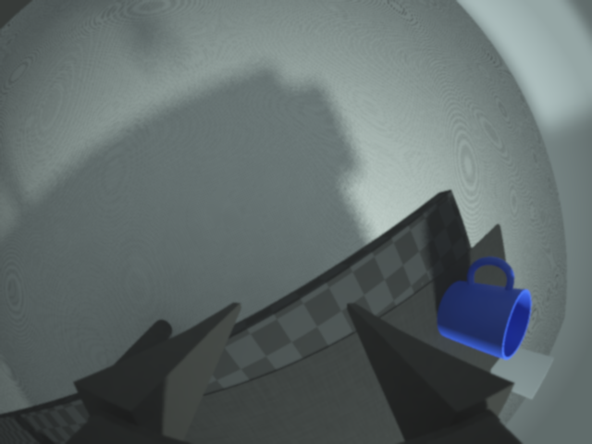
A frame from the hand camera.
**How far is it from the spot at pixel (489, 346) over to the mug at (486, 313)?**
The mug at (486, 313) lies at a distance from the spot at pixel (489, 346) of about 1.5 in.

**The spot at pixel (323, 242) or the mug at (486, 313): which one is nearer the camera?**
Looking at the spot at pixel (323, 242) and the mug at (486, 313), what sits nearer the lens is the mug at (486, 313).

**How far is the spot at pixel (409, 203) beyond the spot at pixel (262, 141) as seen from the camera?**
Behind the spot at pixel (262, 141), at a greater camera distance, sits the spot at pixel (409, 203), by 6.4 in.

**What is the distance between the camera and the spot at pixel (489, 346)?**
The distance between the camera and the spot at pixel (489, 346) comes out to 6.4 in.

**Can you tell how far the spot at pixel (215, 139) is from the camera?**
The camera is separated from the spot at pixel (215, 139) by 38.0 in.

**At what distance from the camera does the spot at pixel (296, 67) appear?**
From where the picture was taken, the spot at pixel (296, 67) is about 42.8 in away.

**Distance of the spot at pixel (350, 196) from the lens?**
Along the camera's viewing axis, the spot at pixel (350, 196) is 43.0 in out.

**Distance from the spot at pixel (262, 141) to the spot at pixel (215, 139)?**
The vector from the spot at pixel (215, 139) to the spot at pixel (262, 141) has a length of 8.4 in.

